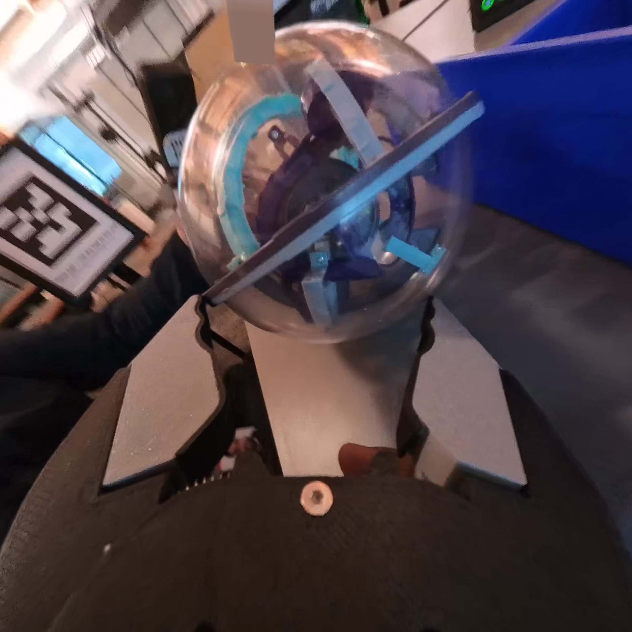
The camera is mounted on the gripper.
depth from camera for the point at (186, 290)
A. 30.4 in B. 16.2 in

B

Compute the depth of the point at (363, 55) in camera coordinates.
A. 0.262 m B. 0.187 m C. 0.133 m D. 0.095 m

D

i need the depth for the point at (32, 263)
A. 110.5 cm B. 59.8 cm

B

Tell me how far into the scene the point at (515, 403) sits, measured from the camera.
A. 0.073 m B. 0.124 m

A

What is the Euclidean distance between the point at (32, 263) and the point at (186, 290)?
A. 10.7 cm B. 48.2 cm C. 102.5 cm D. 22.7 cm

B

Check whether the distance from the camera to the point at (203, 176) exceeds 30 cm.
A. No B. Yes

A

